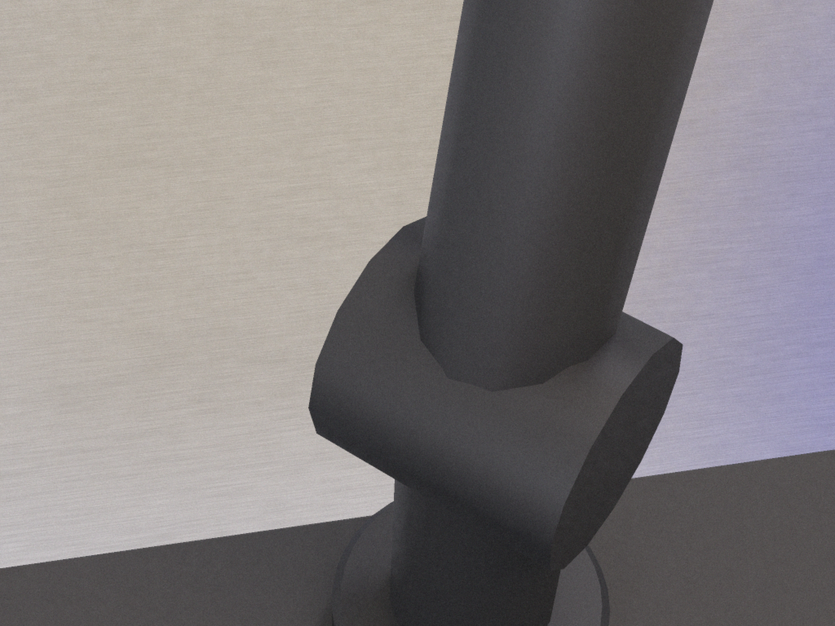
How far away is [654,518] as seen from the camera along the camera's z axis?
0.736 metres

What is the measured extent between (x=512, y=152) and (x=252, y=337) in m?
1.301

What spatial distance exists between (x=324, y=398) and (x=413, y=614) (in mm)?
138

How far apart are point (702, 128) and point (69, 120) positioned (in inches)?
32.55

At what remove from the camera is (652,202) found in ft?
1.560

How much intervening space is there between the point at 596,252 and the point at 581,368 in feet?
0.163

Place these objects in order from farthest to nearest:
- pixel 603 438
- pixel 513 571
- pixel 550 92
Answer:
pixel 513 571, pixel 603 438, pixel 550 92

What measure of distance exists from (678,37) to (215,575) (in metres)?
0.386

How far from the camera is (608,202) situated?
0.456 meters

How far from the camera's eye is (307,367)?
5.582 feet

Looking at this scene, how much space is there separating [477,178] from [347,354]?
0.096 meters

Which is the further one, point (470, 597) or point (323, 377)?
point (470, 597)

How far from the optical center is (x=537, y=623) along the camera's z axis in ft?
2.081

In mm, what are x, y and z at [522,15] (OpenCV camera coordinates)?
(29, -83, 419)

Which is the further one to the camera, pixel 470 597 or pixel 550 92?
pixel 470 597

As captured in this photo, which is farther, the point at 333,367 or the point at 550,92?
the point at 333,367

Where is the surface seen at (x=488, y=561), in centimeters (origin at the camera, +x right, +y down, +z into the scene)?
(2.7, 9.5, 57.6)

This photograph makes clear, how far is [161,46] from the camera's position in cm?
205.6

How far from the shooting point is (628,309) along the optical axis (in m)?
1.775

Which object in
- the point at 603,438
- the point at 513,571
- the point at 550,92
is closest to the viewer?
the point at 550,92

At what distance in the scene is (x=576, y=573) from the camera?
2.211ft

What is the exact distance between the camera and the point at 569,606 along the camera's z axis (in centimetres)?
66.3

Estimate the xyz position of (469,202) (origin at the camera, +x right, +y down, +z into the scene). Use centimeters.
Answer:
(1.6, -3.4, 46.7)
